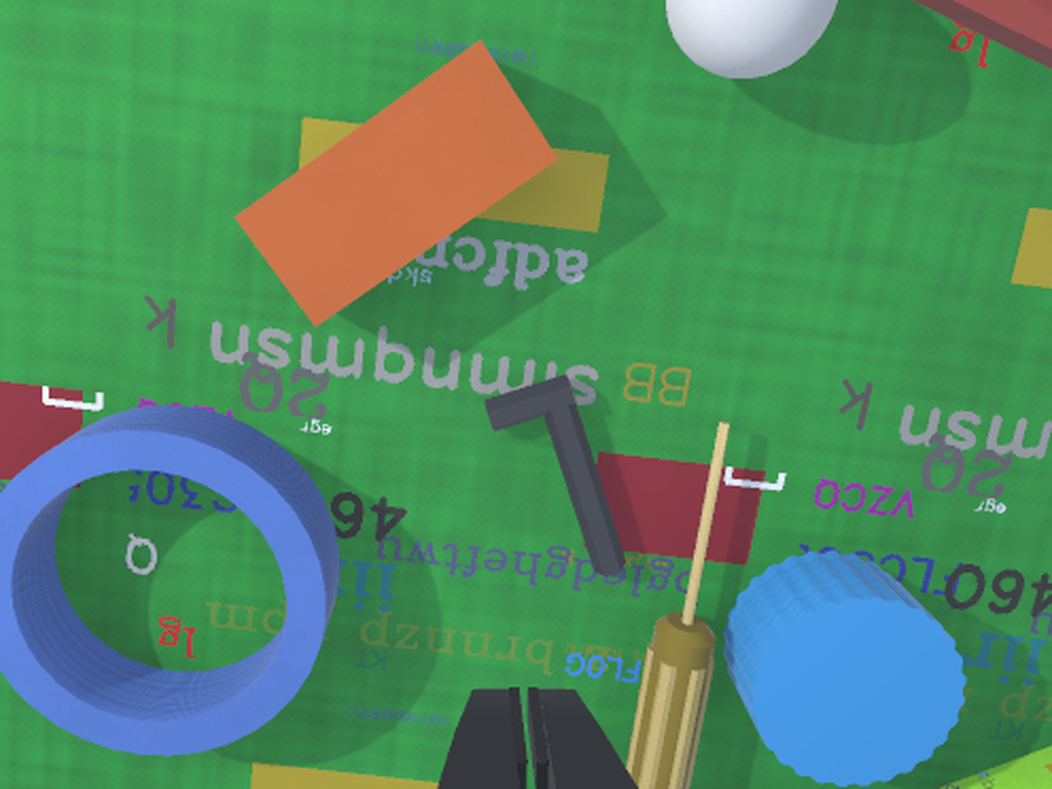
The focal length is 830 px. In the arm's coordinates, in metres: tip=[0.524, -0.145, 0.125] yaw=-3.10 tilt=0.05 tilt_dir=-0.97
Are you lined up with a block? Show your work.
Block: pixel (397, 185)
Where the gripper would land: (498, 426)
Offset right in the picture ≈ -0.027 m
Offset up in the picture ≈ 0.067 m
Picture right, in the arm's axes = (cos(yaw), sin(yaw)) = (cos(-3.10), sin(-3.10)) = (-0.999, -0.042)
Picture up, in the arm's axes = (-sin(yaw), cos(yaw)) = (0.042, -0.999)
Move = offset right · picture right + offset up · picture up = -0.027 · (-0.999, -0.042) + 0.067 · (0.042, -0.999) = (0.030, -0.066) m
Target = tip + move = (0.524, -0.145) + (0.030, -0.066) = (0.554, -0.211) m
Distance to move = √(0.030² + (-0.066)²) = 0.072 m
Lined up (within 0.02 m)? 0.072 ≥ 0.02, so no
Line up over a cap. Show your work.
Cap: pixel (843, 669)
Where the gripper would land: (498, 426)
Offset right in the picture ≈ 0.096 m
Offset up in the picture ≈ -0.062 m
Picture right, in the arm's axes = (cos(yaw), sin(yaw)) = (cos(-3.10), sin(-3.10)) = (-0.999, -0.042)
Picture up, in the arm's axes = (-sin(yaw), cos(yaw)) = (0.042, -0.999)
Move = offset right · picture right + offset up · picture up = 0.096 · (-0.999, -0.042) + (-0.062) · (0.042, -0.999) = (-0.099, 0.058) m
Target = tip + move = (0.524, -0.145) + (-0.099, 0.058) = (0.425, -0.087) m
Distance to move = √((-0.099)² + 0.058²) = 0.115 m
Lined up to begin with (within 0.02 m)? 0.115 ≥ 0.02, so no
